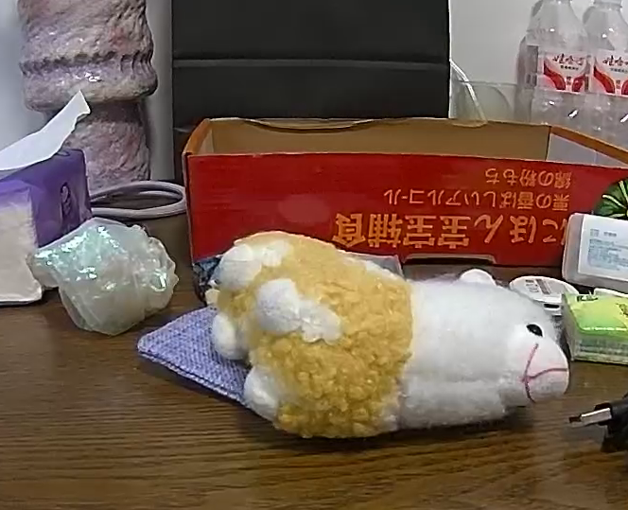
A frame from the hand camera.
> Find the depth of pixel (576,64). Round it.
Somewhere near 28 in.
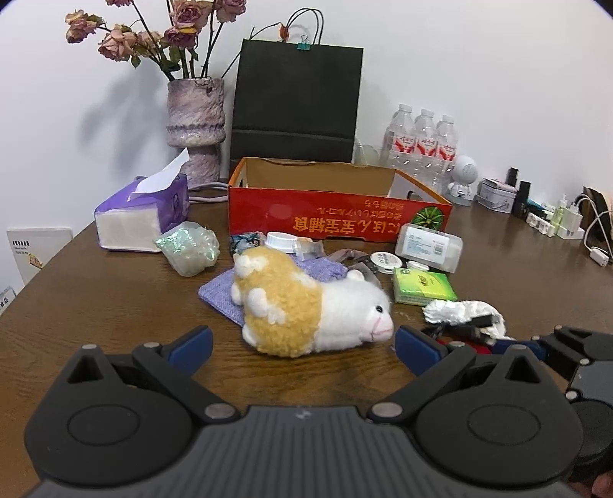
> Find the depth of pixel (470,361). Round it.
Somewhere near 3 in.
